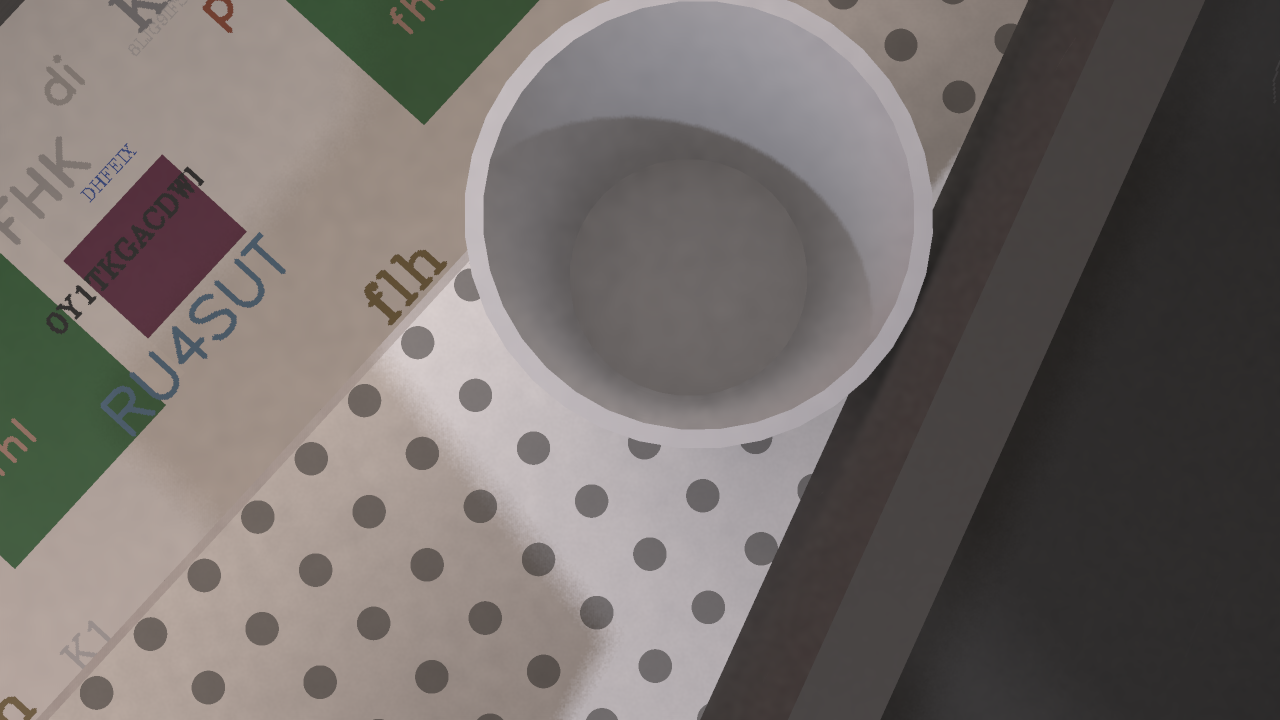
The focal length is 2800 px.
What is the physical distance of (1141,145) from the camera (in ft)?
1.808

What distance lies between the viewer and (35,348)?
1.188m

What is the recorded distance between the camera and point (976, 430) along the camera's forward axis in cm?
33.0

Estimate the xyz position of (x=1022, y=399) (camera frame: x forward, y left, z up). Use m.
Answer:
(0.330, -0.045, -0.005)

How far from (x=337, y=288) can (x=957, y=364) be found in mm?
876

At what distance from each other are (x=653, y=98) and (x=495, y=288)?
2.81 inches

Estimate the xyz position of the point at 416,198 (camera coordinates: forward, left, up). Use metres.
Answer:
(1.193, 0.095, 0.069)

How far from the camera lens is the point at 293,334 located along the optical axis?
3.900ft

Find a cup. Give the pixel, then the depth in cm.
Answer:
(698, 218), 54.9 cm

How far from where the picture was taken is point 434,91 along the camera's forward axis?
119.6 cm

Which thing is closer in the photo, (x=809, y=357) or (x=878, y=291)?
(x=878, y=291)

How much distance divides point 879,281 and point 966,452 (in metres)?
0.143

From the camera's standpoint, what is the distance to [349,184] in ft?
3.915

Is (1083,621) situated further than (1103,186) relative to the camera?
Yes

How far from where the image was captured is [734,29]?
1.521ft

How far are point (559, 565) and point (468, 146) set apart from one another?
2.171 ft

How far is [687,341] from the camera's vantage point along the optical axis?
1.796ft

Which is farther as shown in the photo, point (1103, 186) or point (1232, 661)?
point (1232, 661)
